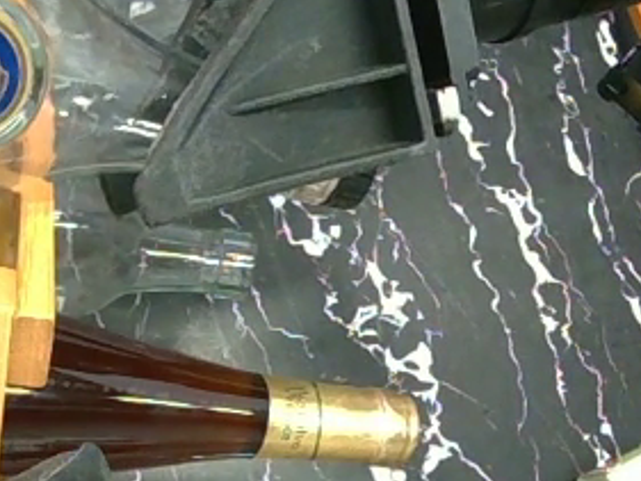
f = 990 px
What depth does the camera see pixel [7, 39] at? 23.3 centimetres
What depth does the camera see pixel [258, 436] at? 33.4 centimetres
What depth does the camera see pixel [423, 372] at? 52.5 centimetres
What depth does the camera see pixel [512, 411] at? 53.6 centimetres
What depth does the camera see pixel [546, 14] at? 31.1 centimetres
